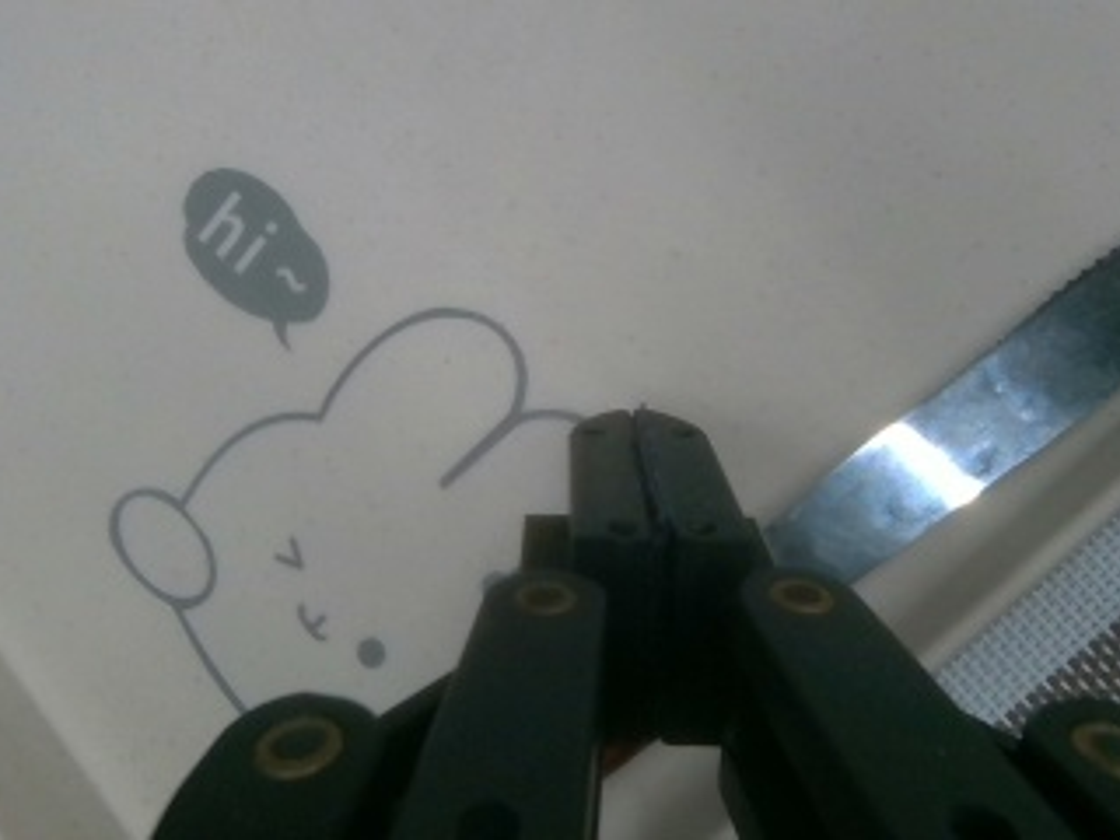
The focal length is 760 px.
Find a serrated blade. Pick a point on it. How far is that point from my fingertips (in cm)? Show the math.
Where the fingertips would meet: at (622, 464), depth ~ 11.2 cm
Serrated blade: at (1048, 358), depth ~ 10.6 cm
Forward = object depth - fingertip depth = 10.6 - 11.2 = -0.6 cm
Right of the fingertips ~ 5.9 cm
Down from the fingertips ~ -1.5 cm
Distance = sqrt(forward**2 + right**2 + down**2) = sqrt((-0.6)**2 + 5.9**2 + (-1.5)**2) = 6.1 cm
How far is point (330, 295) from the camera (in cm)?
12.3
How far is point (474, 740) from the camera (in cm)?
5.3
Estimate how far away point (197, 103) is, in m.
0.13
